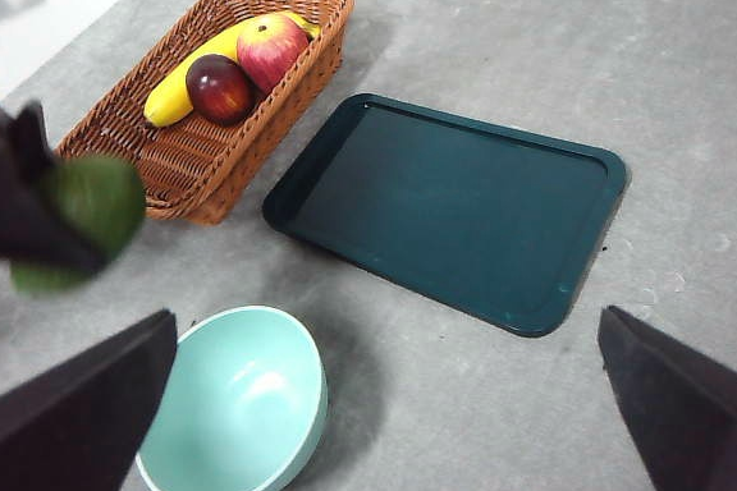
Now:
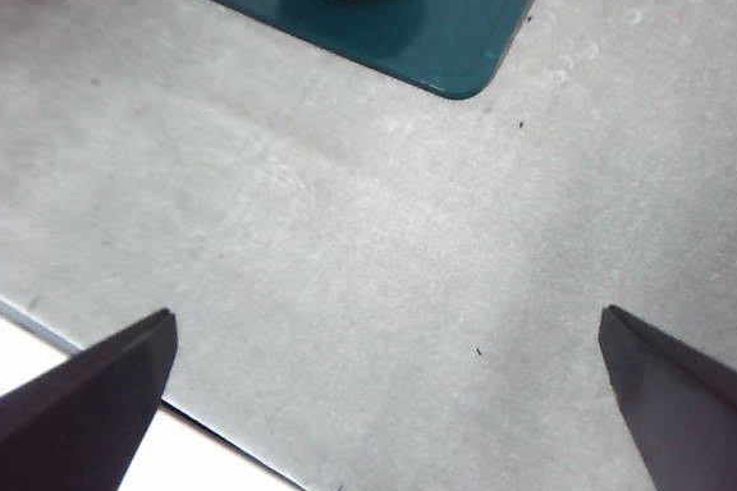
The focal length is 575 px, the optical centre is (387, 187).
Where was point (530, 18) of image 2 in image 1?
[605, 248]
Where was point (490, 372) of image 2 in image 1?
out of view
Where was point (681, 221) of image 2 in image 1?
out of view
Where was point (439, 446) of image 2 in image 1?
out of view
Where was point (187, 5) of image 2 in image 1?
[278, 247]
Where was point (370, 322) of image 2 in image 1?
out of view
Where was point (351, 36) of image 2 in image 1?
[423, 272]
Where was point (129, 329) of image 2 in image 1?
on the gripper
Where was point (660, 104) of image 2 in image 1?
out of view
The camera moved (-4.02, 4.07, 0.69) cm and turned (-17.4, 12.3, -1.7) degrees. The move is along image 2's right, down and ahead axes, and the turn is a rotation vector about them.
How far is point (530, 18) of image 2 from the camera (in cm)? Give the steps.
Match in image 1: (605, 248)
Lens distortion: small
Corrected for the turn = (605, 248) rotated by (17.4, -12.3, 1.7) degrees = (474, 77)
Disparity in y = 77 - 18 = 59 px
Pixels from centre = 77 - 187 = -110 px
Depth = (focal length * move down - pixels from centre * move ahead) / disparity = (575 * 4.07 - (-110) * 0.69) / 59 = (2340.25 - (-75.9)) / 59 = 2416.15 / 59 = 41.0 cm
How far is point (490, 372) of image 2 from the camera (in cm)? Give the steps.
Match in image 1: out of view, so can't triangulate
Depth: about 33.1 cm
